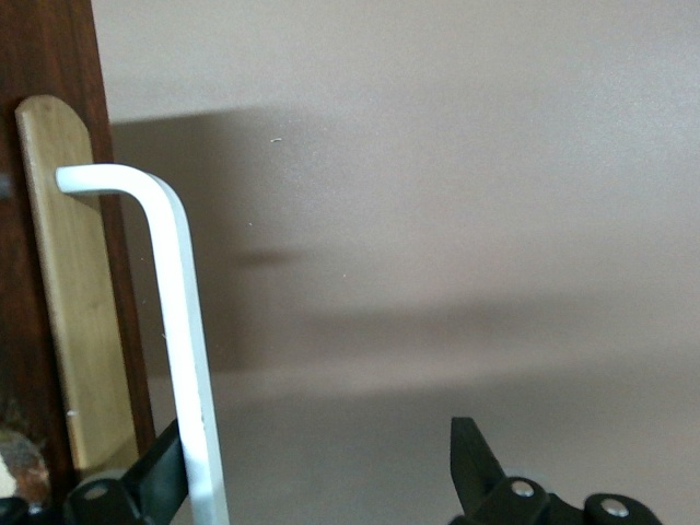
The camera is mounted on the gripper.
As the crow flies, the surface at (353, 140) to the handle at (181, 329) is 18.1 cm.
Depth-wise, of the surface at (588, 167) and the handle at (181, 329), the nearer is the handle at (181, 329).
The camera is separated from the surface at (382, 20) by 26.1 cm.
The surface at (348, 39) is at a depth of 26.2 cm.
